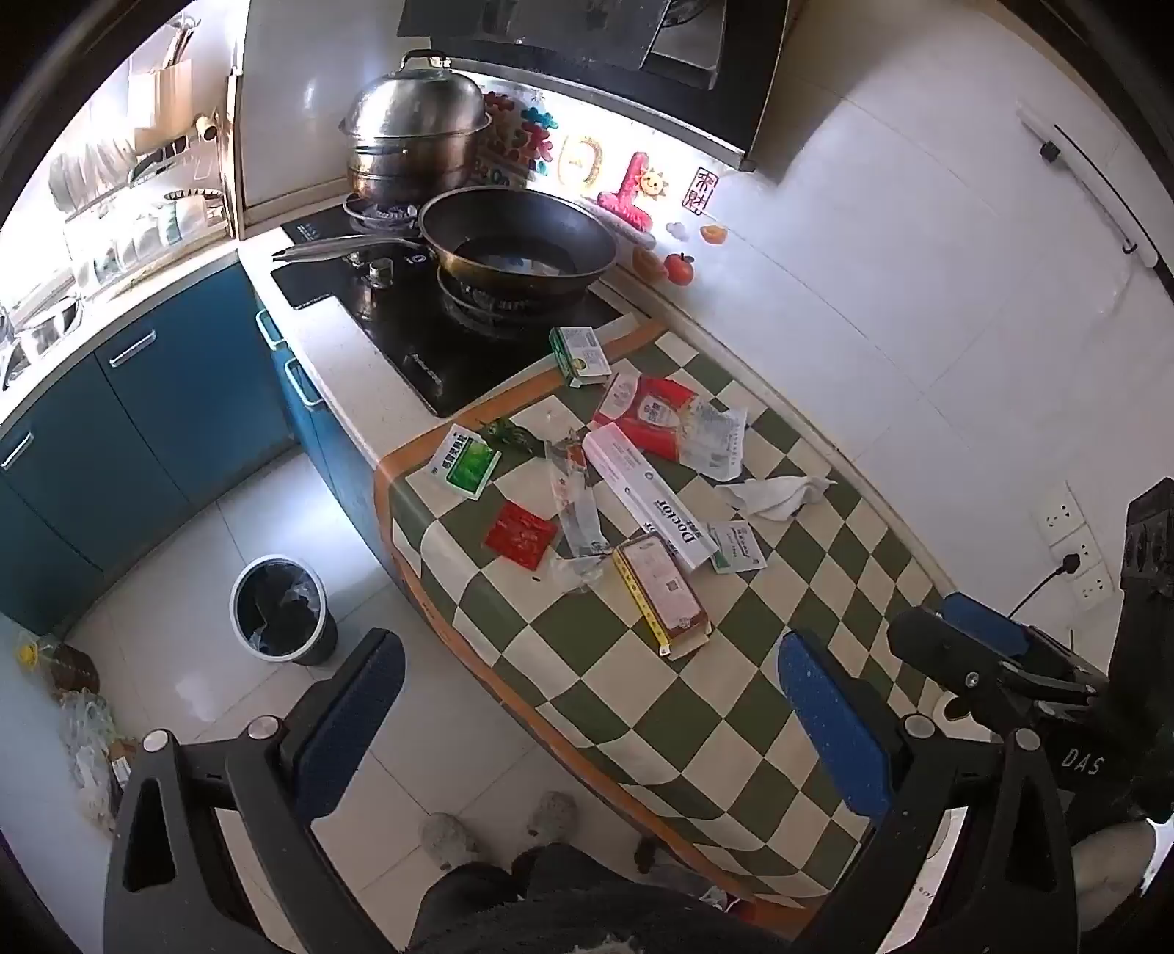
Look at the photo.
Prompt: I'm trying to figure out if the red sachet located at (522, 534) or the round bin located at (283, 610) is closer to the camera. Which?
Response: red sachet

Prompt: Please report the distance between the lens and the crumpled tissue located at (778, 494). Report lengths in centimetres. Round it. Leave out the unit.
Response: 62

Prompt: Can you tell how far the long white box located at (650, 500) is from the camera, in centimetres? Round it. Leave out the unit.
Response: 53

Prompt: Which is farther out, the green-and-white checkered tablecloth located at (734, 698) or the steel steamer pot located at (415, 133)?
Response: steel steamer pot

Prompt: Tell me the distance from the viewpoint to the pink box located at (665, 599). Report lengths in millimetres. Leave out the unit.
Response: 480

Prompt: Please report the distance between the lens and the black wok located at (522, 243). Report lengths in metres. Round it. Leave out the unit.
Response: 0.68

